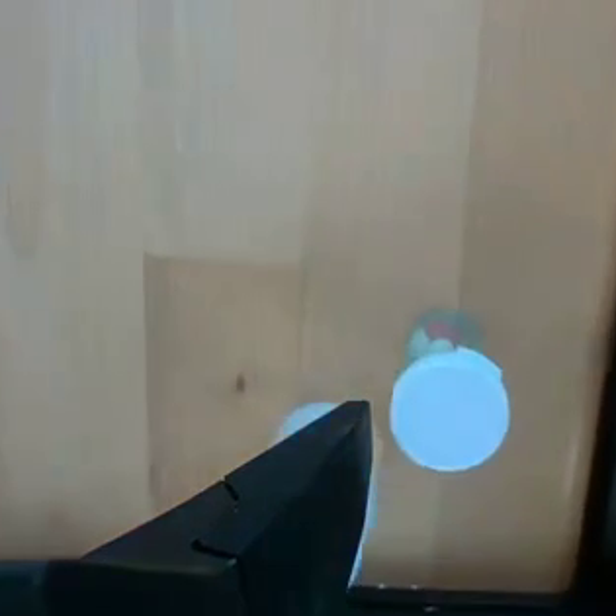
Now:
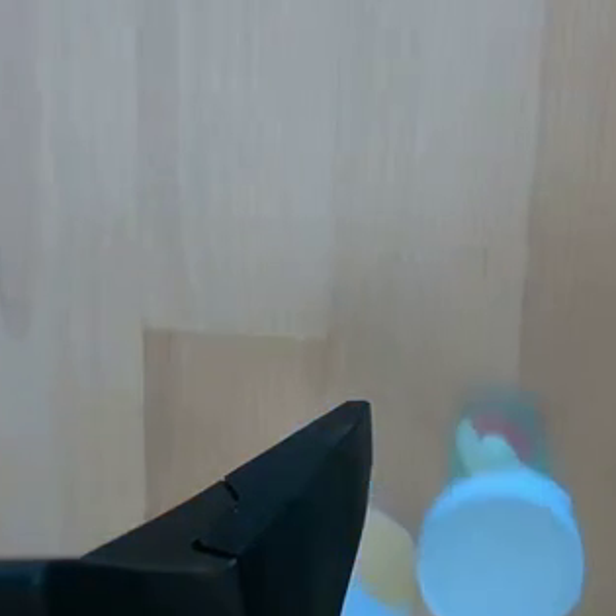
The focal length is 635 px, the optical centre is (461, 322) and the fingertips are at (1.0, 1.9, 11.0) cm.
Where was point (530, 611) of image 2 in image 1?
[471, 444]
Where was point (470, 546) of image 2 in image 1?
[428, 402]
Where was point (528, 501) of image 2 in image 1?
[469, 371]
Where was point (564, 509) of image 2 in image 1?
[495, 377]
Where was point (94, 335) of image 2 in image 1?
[100, 261]
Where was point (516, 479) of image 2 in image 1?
[460, 357]
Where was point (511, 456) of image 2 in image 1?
[455, 347]
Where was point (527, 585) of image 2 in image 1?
[468, 428]
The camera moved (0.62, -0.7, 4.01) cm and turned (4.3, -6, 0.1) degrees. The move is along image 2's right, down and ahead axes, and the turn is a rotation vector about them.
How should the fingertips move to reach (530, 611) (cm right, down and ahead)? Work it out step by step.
Same point in image 1: (471, 444)
Lens distortion: small
Corrected for the turn = (471, 444) rotated by (-4.3, 6, -0.1) degrees = (539, 495)
Disparity in y = 495 - 611 = -116 px
Pixels from centre = 495 - 322 = 173 px
Depth = (focal length · move down - pixels from centre · move ahead) / disparity = (635 · (-0.7) - 173 · 4.01) / (-116) = (-444.5 - 693.73) / (-116) = -1138.23 / (-116) = 9.8 cm
Right of the camera = (x - centre x) · depth / focal length = (530 - 461) · 9.8 / 635 = 1.1 cm
Down from the camera = (y - centre y) · depth / focal length = (611 - 322) · 9.8 / 635 = 4.5 cm
Offset = (right, down, depth) - fingertips = (1.1, 4.5, 9.8) - (1.0, 1.9, 11.0) = (0.1, 2.6, -1.2) cm
Between the fingers? no
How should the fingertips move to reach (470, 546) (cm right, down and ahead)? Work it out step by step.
Same point in image 1: (428, 402)
Lens distortion: small
Corrected for the turn = (428, 402) rotated by (-4.3, 6, -0.1) degrees = (495, 451)
Disparity in y = 451 - 546 = -95 px
Pixels from centre = 451 - 322 = 129 px
Depth = (focal length · move down - pixels from centre · move ahead) / disparity = (635 · (-0.7) - 129 · 4.01) / (-95) = (-444.5 - 517.29) / (-95) = -961.79 / (-95) = 10.1 cm
Right of the camera = (x - centre x) · depth / focal length = (470 - 461) · 10.1 / 635 = 0.1 cm
Down from the camera = (y - centre y) · depth / focal length = (546 - 322) · 10.1 / 635 = 3.6 cm
Offset = (right, down, depth) - fingertips = (0.1, 3.6, 10.1) - (1.0, 1.9, 11.0) = (-0.9, 1.7, -0.9) cm
Between the fingers? maybe
